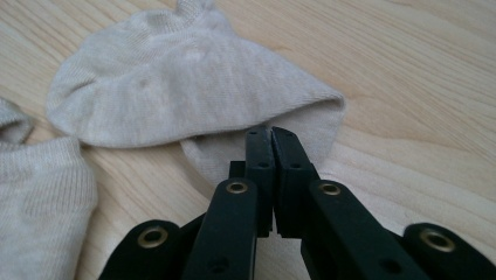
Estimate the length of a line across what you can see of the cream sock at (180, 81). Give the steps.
Real size ≈ 11.8 cm
Endpoints: (80, 49), (335, 131)
Size in the image = √((335 - 80)² + (131 - 49)²) = 268 px
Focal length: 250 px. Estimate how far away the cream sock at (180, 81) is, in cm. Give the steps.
Distance = focal length · real size / size in the image = 250 · 11.8 / 268 = 11.0 cm
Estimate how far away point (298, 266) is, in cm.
9.7
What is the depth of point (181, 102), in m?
0.10
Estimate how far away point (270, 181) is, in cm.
7.4
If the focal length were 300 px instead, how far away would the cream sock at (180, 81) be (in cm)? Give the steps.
Distance = focal length · real size / size in the image = 300 · 11.8 / 268 = 13.2 cm
